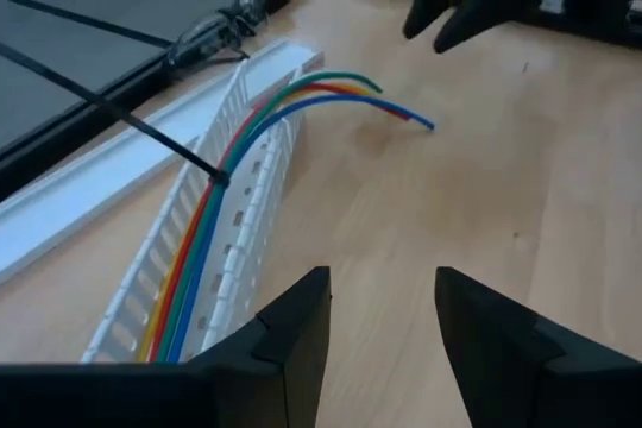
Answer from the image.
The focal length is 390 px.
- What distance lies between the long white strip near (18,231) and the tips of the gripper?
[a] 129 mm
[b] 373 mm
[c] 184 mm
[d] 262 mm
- d
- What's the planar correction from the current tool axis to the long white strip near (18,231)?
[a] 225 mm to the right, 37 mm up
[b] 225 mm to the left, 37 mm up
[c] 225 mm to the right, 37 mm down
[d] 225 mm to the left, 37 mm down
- d
